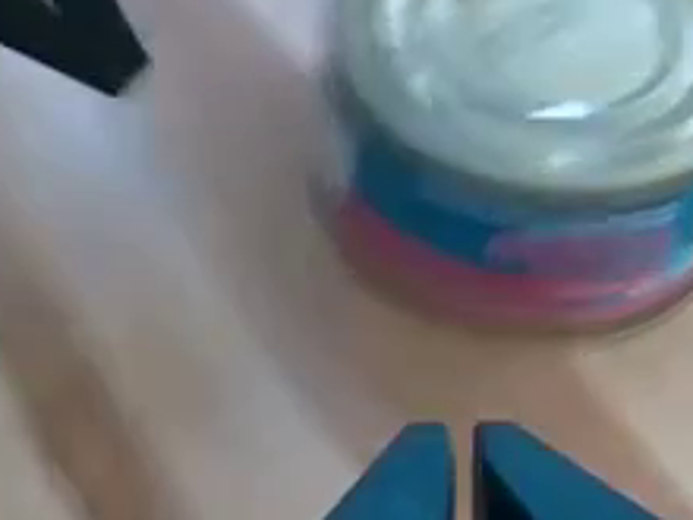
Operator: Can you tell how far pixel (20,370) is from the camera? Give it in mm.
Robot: Approximately 186 mm.
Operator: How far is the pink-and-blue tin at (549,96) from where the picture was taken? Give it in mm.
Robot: I'd estimate 169 mm.
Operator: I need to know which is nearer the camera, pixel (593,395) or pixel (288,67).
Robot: Pixel (593,395), by the look of it.
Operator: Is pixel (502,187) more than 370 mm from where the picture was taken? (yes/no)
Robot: no
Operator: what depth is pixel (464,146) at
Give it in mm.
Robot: I'd estimate 163 mm.
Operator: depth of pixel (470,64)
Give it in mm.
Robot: Depth: 173 mm.
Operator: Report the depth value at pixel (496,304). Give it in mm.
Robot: It's 186 mm away.
